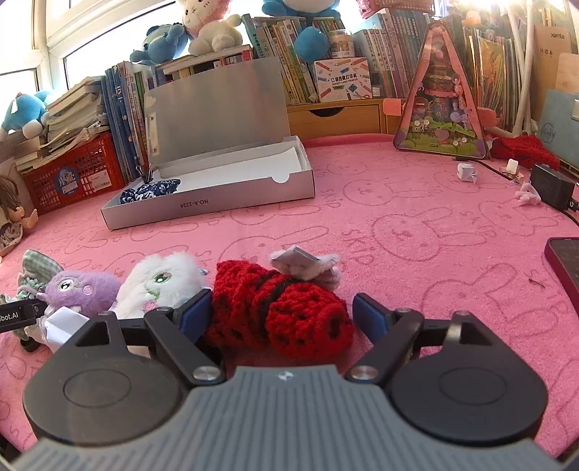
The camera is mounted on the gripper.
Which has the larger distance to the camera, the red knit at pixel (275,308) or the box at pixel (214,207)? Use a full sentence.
Between the red knit at pixel (275,308) and the box at pixel (214,207), the one lying at greater depth is the box.
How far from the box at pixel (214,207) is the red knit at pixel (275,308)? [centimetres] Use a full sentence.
The estimated distance from the box at pixel (214,207) to the red knit at pixel (275,308) is 23.0 cm.
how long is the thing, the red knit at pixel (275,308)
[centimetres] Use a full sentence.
The actual length of the red knit at pixel (275,308) is close to 6.6 cm.
